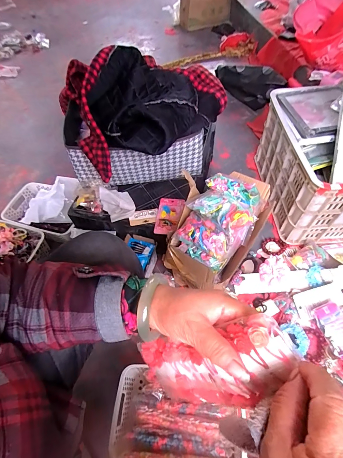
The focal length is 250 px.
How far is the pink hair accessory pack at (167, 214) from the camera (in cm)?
78.3
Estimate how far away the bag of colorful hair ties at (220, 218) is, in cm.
64.9
